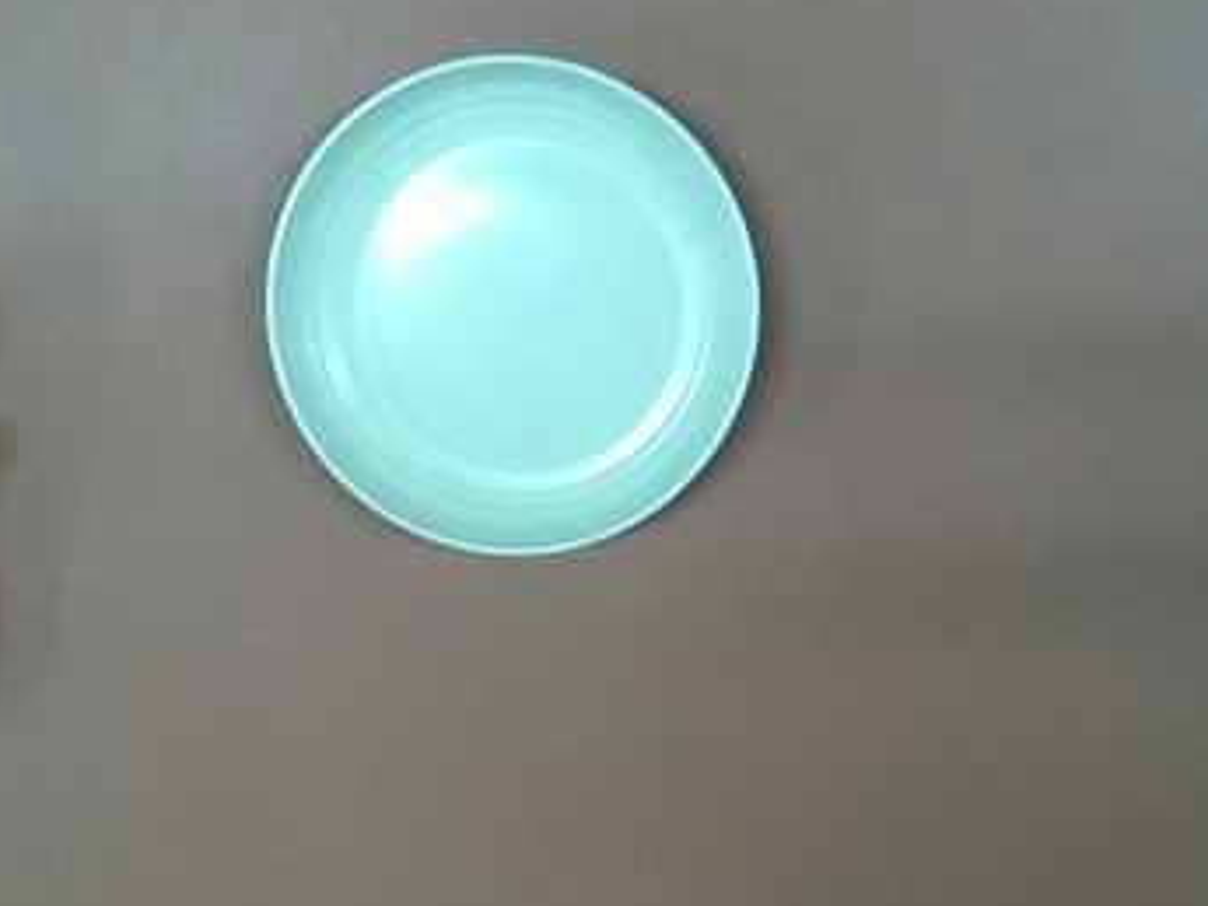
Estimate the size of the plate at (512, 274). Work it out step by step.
Actual size ≈ 19.8 cm
Opposite edges: (512, 57), (512, 554)
Size in pixels = 554 - 57 = 497 px
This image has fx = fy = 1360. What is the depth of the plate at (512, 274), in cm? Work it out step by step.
Distance = focal length * actual size / size in pixels = 1360 * 19.8 / 497 = 54.2 cm
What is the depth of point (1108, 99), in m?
0.538
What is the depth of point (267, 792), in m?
0.628
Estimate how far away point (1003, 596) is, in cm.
58.9
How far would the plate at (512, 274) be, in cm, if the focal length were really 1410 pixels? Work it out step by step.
Distance = focal length * actual size / size in pixels = 1410 * 19.8 / 497 = 56.2 cm
